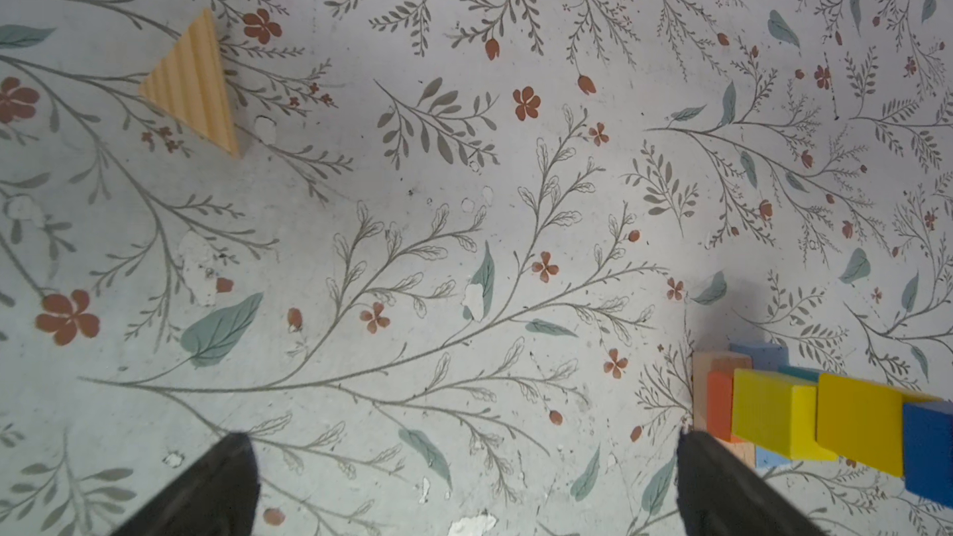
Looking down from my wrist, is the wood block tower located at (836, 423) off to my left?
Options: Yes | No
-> No
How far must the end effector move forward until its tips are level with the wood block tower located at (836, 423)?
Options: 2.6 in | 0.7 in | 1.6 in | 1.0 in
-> 2.6 in
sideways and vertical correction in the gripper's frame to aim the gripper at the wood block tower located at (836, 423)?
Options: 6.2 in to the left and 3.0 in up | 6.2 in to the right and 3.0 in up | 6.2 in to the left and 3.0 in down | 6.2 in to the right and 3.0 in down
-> 6.2 in to the right and 3.0 in down
